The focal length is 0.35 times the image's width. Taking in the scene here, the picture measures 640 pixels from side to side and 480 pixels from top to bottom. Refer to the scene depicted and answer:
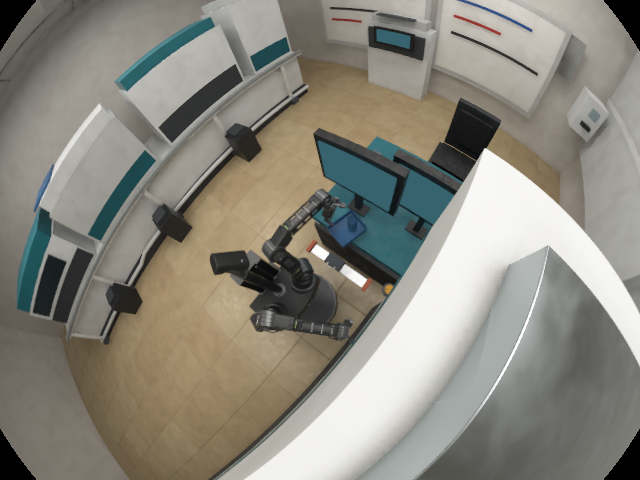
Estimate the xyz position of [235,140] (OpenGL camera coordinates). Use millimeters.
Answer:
(-1177, 1386, -2758)

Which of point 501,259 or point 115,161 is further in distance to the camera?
point 115,161

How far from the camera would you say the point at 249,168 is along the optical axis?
314.2cm

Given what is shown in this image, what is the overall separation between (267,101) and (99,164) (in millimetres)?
2741

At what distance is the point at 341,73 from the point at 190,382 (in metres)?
6.000

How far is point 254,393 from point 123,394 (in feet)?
9.349

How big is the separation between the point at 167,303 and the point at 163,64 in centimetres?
312.8

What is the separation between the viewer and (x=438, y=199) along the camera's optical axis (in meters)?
1.103

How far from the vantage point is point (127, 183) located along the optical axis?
2072 mm

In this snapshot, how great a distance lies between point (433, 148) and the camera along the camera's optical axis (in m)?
2.798

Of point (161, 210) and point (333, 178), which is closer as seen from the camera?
point (333, 178)

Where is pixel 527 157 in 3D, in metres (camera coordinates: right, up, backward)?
(3.622, 1.440, -2.518)

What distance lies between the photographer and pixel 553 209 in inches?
6.51

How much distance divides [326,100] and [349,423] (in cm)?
426.4

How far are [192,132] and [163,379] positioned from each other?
3.450m

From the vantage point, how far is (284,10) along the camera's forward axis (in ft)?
10.193

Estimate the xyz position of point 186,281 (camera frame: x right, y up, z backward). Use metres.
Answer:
(-1.828, -0.568, -2.657)

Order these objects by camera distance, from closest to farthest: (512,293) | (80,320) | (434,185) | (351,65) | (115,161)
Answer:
(512,293)
(434,185)
(115,161)
(80,320)
(351,65)

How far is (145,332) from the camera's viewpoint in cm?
248.0

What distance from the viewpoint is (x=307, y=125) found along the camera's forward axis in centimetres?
328.8

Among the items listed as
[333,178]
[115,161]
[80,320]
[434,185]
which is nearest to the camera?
[434,185]

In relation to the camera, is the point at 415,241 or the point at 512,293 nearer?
the point at 512,293

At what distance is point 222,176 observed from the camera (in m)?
3.187
